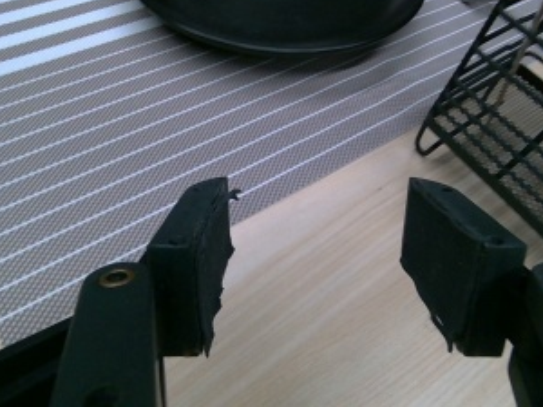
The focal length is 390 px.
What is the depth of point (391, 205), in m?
0.20
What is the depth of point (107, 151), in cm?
20.5
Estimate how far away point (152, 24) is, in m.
0.26
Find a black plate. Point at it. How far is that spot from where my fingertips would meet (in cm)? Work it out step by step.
Where the fingertips would meet: pixel (319, 216), depth ≈ 11.4 cm
Black plate: pixel (270, 13), depth ≈ 26.3 cm
Forward = object depth - fingertip depth = 26.3 - 11.4 = 14.9 cm
Right of the fingertips ≈ -2.0 cm
Down from the fingertips ≈ -12.6 cm
Straight-line distance = sqrt(forward^2 + right^2 + down^2) = sqrt(14.9^2 + (-2.0)^2 + (-12.6)^2) = 19.6 cm
